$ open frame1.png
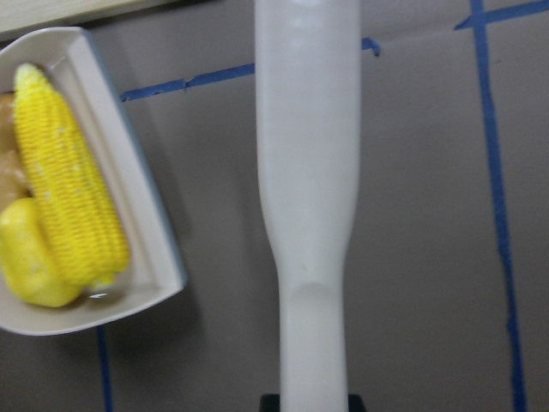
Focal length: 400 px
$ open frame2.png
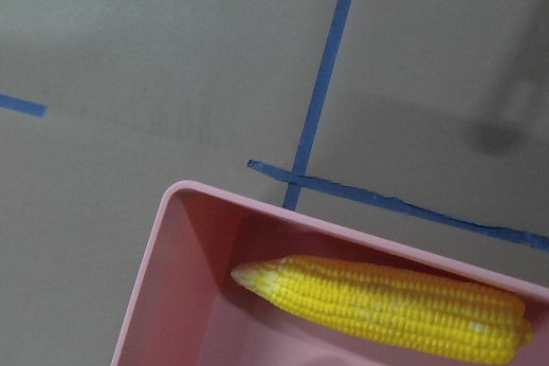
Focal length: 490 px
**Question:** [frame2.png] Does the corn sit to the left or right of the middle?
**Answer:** right

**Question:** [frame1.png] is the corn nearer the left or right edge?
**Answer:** left

